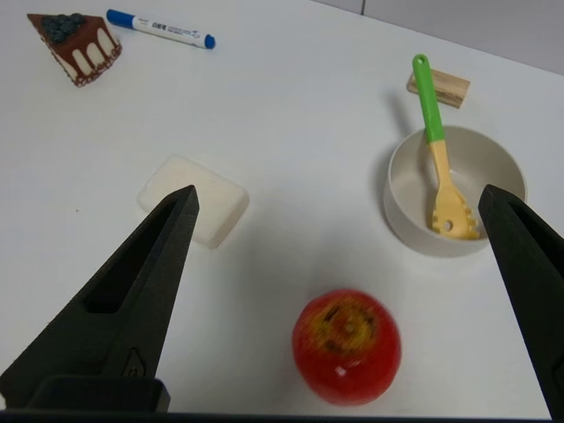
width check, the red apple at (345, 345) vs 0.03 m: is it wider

Yes

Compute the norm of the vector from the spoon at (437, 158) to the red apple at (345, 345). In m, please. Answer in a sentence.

The direct distance between the spoon at (437, 158) and the red apple at (345, 345) works out to 0.20 m.

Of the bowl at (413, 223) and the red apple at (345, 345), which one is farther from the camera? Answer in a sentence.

Between the red apple at (345, 345) and the bowl at (413, 223), the one lying at greater depth is the bowl.

